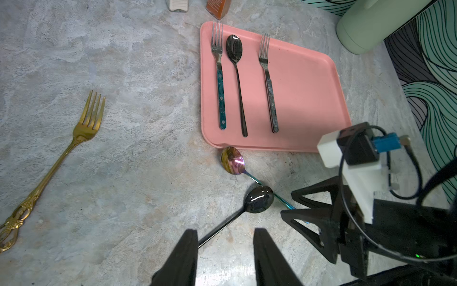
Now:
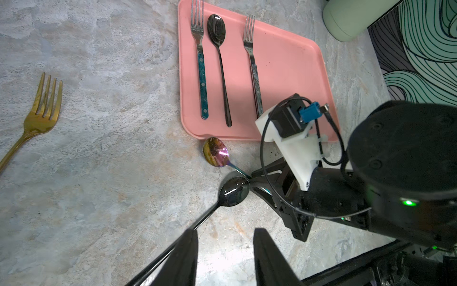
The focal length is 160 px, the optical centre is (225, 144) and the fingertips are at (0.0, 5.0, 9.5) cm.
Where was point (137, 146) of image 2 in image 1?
[163, 154]
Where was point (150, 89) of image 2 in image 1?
[175, 102]
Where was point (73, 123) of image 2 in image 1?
[110, 132]
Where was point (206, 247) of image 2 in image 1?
[223, 251]
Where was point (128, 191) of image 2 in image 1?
[154, 194]
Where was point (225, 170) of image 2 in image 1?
[241, 177]
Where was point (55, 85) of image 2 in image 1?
[99, 100]
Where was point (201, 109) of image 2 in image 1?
[219, 121]
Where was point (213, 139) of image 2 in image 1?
[230, 148]
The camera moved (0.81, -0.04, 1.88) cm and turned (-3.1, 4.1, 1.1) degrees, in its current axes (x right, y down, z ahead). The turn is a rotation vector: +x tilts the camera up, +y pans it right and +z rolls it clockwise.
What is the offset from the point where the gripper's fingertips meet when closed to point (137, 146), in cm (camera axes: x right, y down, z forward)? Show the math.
Match in image 1: (163, 154)
Lens distortion: small, but non-square pixels can throw off triangulation
Estimated depth ≈ 22.8 cm
Right of the camera = (x - centre x) * depth / focal length = (137 - 225) * 22.8 / 160 = -12.5 cm
Down from the camera = (y - centre y) * depth / focal length = (146 - 144) * 22.8 / 160 = 0.3 cm
From the fingertips = (right, down, depth) - fingertips = (-12.5, 0.3, 22.8) - (0.0, 5.0, 9.5) = (-12.5, -4.7, 13.3) cm
Between the fingers? no
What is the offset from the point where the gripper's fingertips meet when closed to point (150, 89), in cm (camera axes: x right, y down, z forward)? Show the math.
Match in image 1: (175, 102)
Lens distortion: small
Corrected for the turn = (175, 102) rotated by (3.1, -4.1, -1.1) degrees = (160, 93)
Shift in x = 160 - 150 = 10 px
Pixels from centre = 160 - 225 = -65 px
Depth = (focal length * move right - pixels from centre * move ahead) / shift = (160 * 0.81 - (-65) * 1.88) / 10 = (129.6 - (-122.2)) / 10 = 251.8 / 10 = 25.2 cm
Right of the camera ≈ -11.9 cm
Down from the camera ≈ -8.2 cm
From the fingertips = (right, down, depth) - fingertips = (-11.9, -8.2, 25.2) - (0.0, 5.0, 9.5) = (-11.9, -13.2, 15.7) cm
Between the fingers? no
